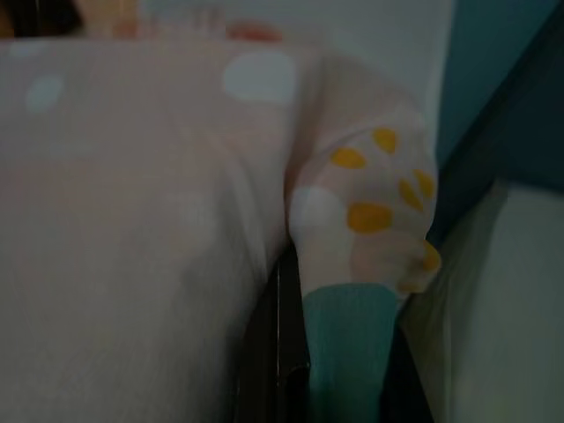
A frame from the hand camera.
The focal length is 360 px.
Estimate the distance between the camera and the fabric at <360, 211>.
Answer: 3.5 inches
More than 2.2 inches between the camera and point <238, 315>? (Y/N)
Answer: Y
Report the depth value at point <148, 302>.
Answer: 2.8 inches
